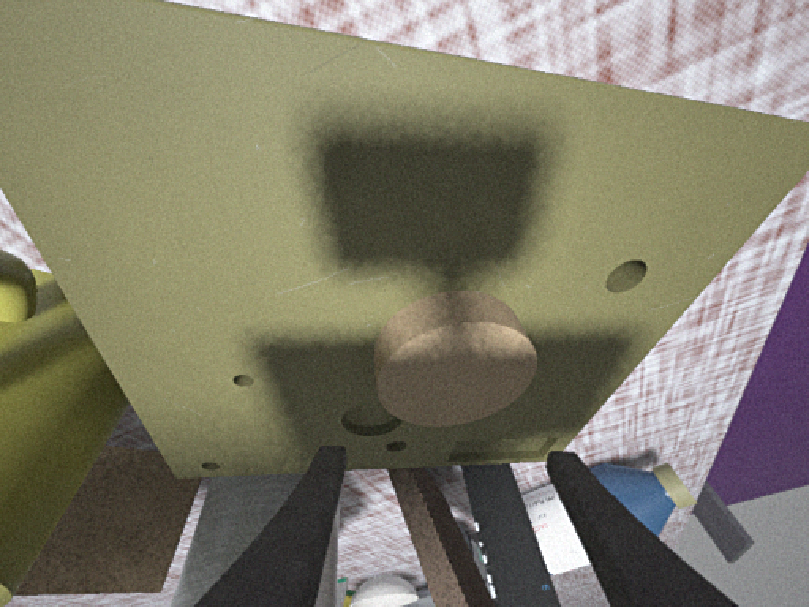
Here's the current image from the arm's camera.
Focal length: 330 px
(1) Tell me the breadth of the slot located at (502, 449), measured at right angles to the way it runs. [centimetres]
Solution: about 2 centimetres
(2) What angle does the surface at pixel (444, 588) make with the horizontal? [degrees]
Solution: about 90 degrees
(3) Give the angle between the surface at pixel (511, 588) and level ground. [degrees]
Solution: about 90 degrees
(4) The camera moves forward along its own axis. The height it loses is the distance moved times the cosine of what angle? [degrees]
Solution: about 40 degrees
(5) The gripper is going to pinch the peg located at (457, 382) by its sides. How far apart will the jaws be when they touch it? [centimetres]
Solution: about 5 centimetres
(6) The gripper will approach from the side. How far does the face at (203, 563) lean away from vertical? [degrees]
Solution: about 0 degrees
